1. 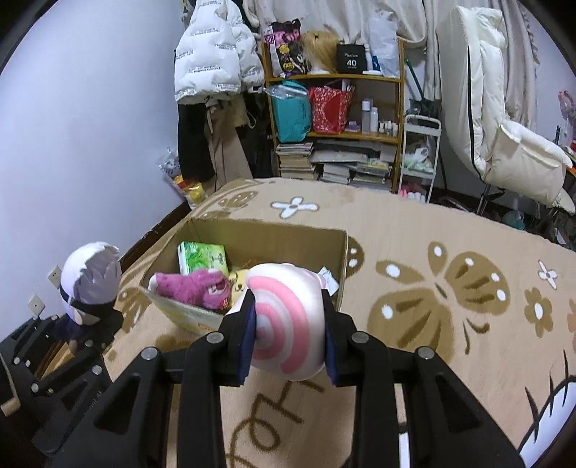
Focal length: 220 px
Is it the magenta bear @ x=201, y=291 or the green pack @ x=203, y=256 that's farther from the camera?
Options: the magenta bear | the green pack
the green pack

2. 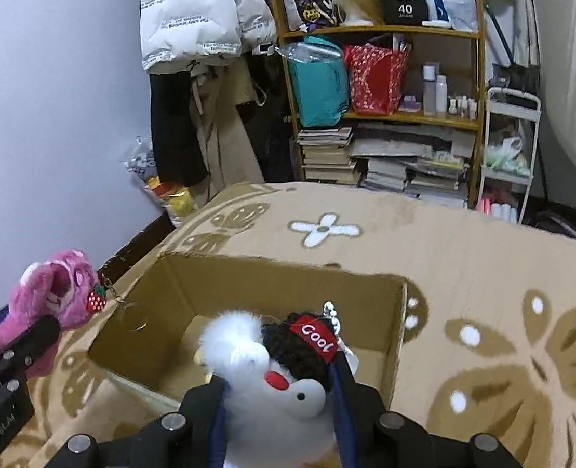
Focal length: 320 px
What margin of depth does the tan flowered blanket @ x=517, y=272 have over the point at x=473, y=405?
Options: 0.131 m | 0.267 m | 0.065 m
0.131 m

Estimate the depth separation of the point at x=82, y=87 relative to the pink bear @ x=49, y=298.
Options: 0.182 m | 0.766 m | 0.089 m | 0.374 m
0.766 m

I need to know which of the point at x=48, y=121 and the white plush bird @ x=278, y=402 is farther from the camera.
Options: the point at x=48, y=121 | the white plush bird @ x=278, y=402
the point at x=48, y=121

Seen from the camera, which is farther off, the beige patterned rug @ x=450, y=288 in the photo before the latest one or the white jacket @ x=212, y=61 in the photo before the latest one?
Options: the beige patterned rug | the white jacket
the white jacket

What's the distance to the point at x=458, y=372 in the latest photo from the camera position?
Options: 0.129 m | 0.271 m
0.271 m

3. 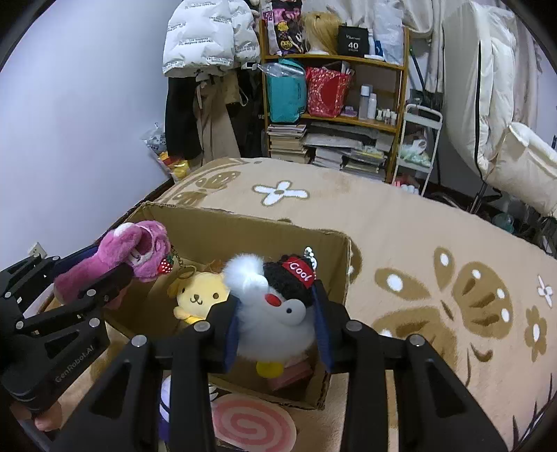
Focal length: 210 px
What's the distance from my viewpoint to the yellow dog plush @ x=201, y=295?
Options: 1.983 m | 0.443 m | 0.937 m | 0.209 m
0.209 m

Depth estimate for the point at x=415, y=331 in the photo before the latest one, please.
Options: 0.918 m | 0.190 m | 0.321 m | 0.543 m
0.321 m

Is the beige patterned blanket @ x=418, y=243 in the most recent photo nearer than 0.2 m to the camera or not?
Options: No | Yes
No

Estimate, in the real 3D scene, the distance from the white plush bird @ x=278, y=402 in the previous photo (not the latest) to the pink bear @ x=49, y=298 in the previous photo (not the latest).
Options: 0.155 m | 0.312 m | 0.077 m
0.155 m

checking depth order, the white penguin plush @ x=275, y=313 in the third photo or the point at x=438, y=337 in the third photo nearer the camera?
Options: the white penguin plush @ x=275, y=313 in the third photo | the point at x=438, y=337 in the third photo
the white penguin plush @ x=275, y=313 in the third photo

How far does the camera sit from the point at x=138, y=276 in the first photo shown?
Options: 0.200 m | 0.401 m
0.401 m

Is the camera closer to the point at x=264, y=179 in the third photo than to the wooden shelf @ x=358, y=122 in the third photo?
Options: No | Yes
Yes

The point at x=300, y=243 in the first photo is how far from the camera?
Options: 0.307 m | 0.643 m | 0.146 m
0.307 m

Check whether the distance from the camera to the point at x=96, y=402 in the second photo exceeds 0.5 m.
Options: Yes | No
No

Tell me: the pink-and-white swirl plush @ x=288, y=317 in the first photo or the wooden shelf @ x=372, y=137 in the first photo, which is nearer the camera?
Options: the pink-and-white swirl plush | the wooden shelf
the pink-and-white swirl plush

